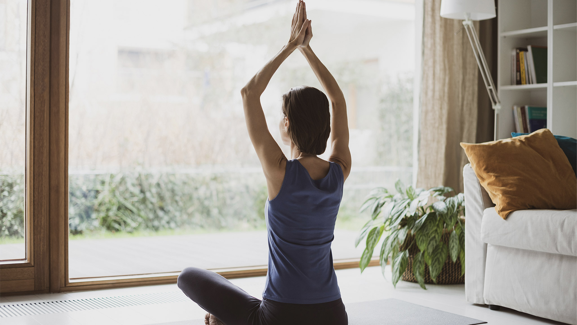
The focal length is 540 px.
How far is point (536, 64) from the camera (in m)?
3.629
